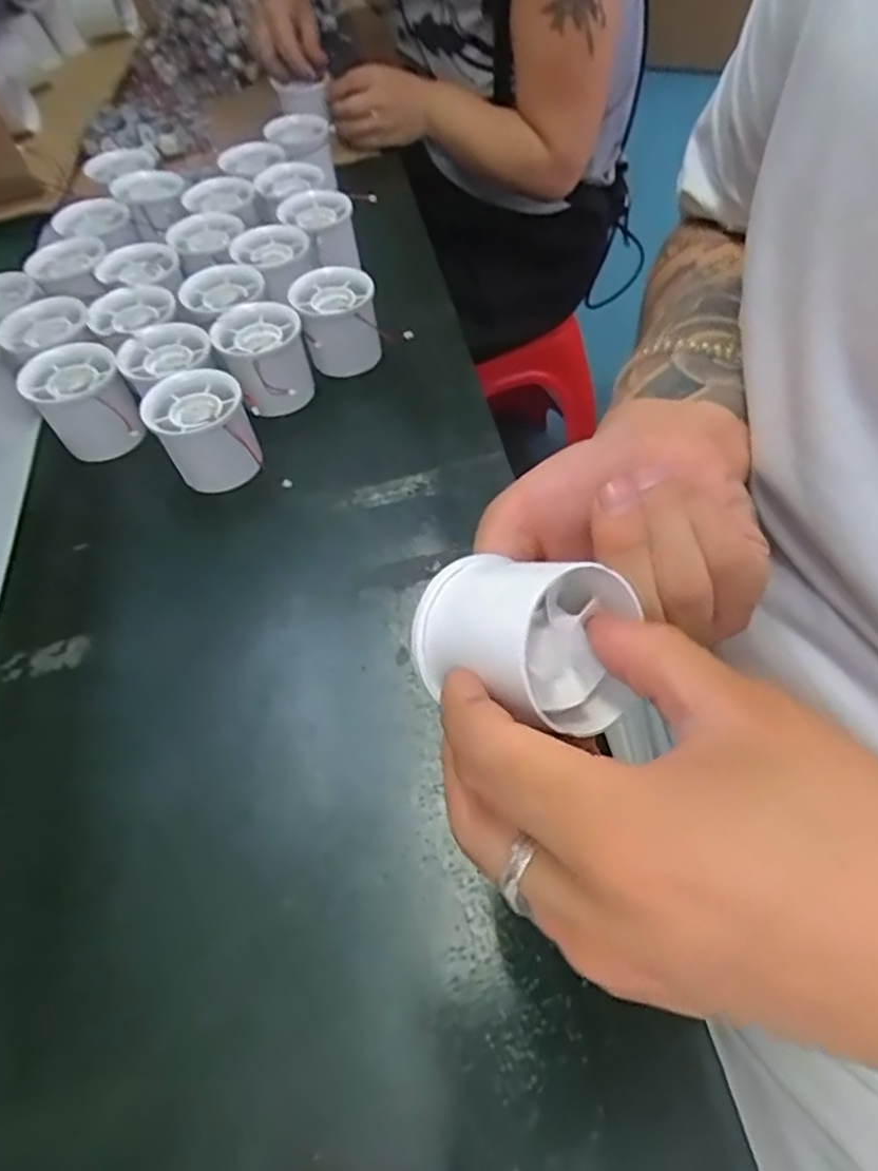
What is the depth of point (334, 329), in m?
0.464
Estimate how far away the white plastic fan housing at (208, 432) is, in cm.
42.7
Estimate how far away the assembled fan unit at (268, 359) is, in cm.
47.2
